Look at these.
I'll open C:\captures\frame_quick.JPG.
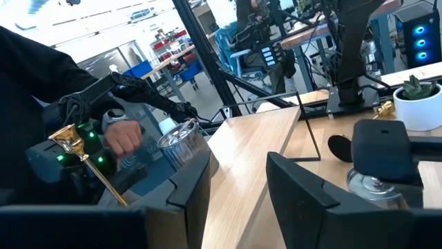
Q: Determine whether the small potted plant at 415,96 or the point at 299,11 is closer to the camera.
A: The small potted plant at 415,96.
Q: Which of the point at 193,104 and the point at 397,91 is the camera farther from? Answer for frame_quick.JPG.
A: The point at 193,104.
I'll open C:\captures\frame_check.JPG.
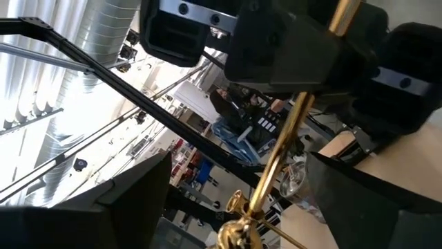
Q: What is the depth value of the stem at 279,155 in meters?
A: 0.11 m.
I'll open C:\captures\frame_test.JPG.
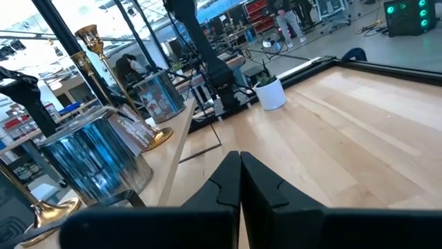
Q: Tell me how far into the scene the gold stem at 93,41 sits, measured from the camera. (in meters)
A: 0.31 m.
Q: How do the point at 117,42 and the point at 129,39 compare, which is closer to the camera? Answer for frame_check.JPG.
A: The point at 117,42.
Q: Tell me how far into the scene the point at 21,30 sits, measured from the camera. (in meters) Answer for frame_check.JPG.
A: 0.64 m.
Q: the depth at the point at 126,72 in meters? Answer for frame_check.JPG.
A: 3.61 m.
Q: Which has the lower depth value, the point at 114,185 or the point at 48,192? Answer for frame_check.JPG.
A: The point at 114,185.
